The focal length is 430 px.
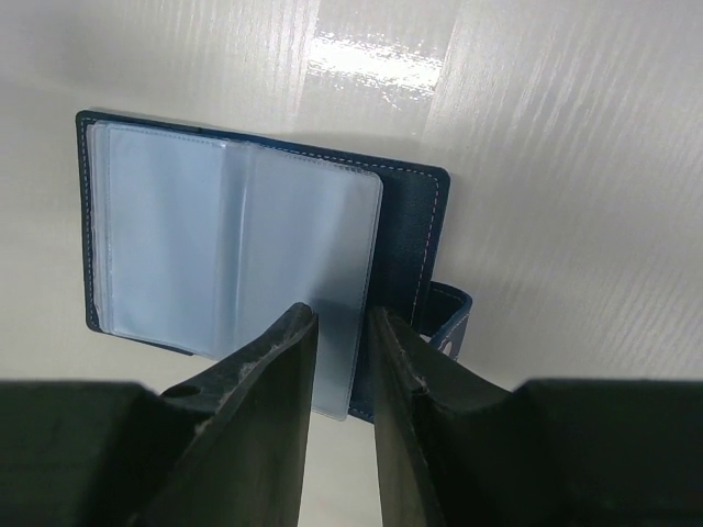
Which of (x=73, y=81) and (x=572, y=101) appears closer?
(x=572, y=101)

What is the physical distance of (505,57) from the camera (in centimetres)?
15.6

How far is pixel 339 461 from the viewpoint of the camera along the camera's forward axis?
0.703 feet

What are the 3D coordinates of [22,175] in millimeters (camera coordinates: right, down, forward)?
(-155, -42, 200)

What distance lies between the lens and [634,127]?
157mm

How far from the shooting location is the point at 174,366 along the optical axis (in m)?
0.21

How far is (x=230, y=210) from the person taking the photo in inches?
6.84

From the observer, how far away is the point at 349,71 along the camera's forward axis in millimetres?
166

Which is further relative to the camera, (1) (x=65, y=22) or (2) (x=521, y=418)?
(1) (x=65, y=22)

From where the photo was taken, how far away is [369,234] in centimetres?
16.1

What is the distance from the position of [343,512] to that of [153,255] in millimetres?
157

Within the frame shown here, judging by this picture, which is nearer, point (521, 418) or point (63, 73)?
point (521, 418)

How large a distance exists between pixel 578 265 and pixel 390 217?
0.259 feet

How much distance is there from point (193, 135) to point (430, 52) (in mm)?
96

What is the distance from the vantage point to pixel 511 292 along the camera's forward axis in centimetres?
18.1

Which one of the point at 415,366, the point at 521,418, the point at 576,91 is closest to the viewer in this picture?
the point at 521,418

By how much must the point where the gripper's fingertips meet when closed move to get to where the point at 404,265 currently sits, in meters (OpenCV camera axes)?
(0.022, -0.018, 0.015)

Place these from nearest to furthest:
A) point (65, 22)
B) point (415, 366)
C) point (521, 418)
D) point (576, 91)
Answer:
point (521, 418), point (415, 366), point (576, 91), point (65, 22)

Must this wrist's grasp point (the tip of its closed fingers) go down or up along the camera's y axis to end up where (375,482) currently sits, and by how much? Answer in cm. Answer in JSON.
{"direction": "down", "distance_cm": 8.8}

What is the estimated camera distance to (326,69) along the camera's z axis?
0.17 m

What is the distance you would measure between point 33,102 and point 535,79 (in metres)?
0.21

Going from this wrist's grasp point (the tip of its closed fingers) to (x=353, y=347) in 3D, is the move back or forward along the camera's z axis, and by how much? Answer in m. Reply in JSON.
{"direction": "forward", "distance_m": 0.026}

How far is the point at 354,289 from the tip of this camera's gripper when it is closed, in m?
0.02

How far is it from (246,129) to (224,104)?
0.043 ft

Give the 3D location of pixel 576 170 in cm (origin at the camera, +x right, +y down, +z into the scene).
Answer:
(8.4, -3.6, 16.4)

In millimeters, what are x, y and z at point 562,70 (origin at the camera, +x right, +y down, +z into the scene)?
(75, -69, 155)

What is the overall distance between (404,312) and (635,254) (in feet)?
0.30
